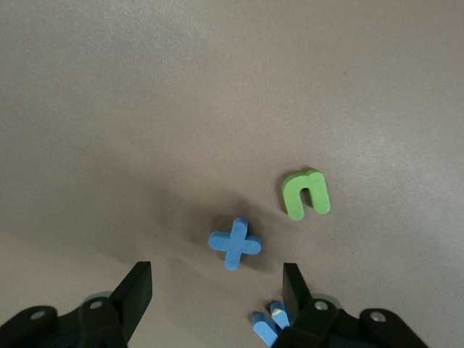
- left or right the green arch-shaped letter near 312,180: Right
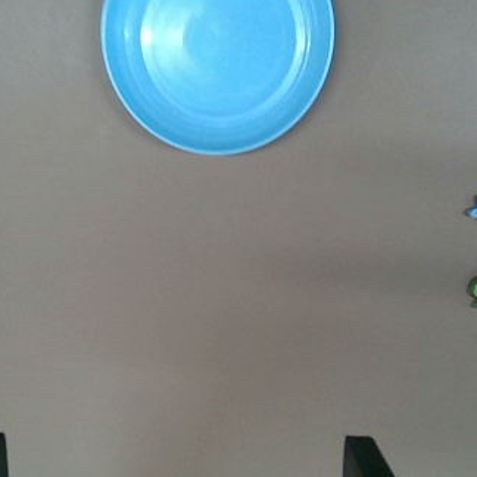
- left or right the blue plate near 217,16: Right
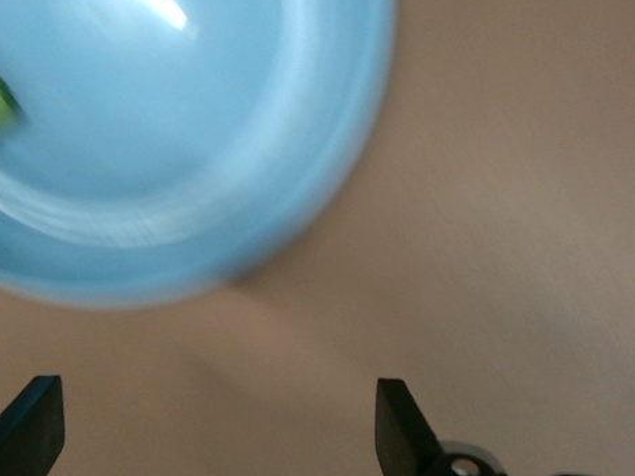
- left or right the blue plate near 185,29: Left
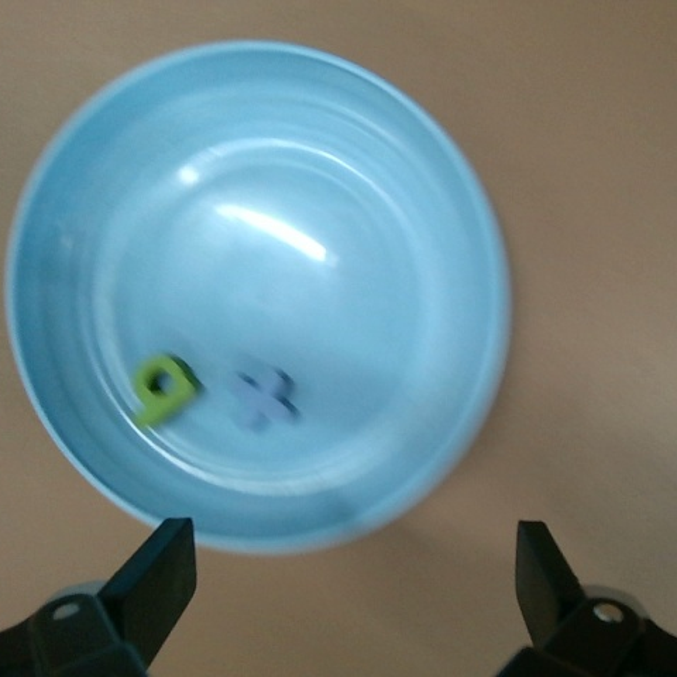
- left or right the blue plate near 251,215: Left
